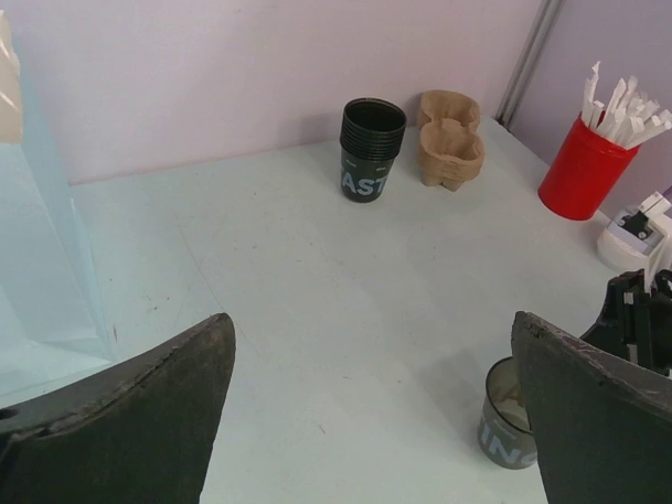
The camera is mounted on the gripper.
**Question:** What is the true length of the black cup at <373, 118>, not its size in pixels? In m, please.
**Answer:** 0.151 metres

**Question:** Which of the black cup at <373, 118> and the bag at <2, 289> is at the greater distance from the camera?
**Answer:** the black cup

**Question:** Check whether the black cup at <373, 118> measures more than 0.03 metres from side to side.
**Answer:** yes

